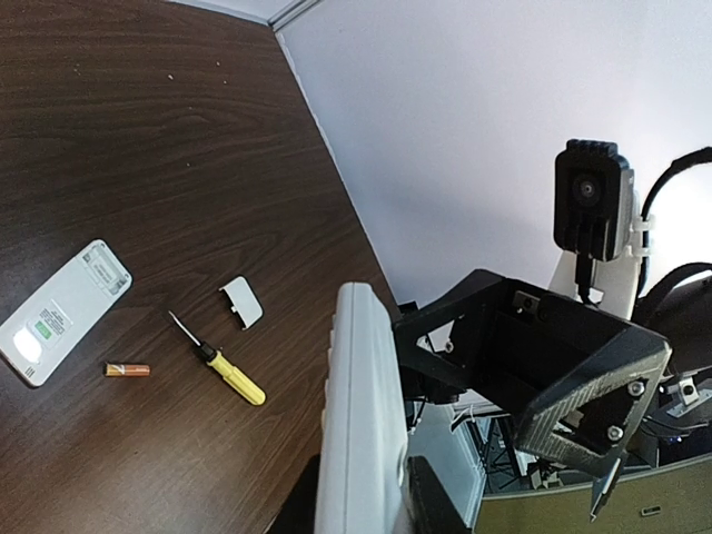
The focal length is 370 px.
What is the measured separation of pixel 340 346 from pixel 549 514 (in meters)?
3.033

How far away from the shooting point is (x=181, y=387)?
326 millimetres

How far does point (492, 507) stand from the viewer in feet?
8.259

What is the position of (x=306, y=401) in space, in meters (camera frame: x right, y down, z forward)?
(-0.079, 0.161, 0.470)

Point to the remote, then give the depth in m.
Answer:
[362, 424], 0.083 m

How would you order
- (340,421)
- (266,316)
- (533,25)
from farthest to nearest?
(533,25)
(266,316)
(340,421)

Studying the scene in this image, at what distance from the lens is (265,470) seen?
14.87 inches

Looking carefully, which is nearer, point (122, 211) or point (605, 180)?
point (605, 180)

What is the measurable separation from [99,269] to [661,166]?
836 mm

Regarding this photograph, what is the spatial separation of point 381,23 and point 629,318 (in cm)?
70.9

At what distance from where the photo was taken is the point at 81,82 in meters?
0.287

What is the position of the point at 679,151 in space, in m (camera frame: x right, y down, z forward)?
(0.573, -0.231, 0.493)

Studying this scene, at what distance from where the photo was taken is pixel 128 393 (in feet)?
0.910

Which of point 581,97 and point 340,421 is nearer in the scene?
point 340,421

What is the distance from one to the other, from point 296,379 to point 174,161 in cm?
31.1

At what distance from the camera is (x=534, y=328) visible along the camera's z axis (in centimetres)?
18.2

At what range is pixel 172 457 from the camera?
292mm

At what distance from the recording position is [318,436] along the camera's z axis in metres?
0.467
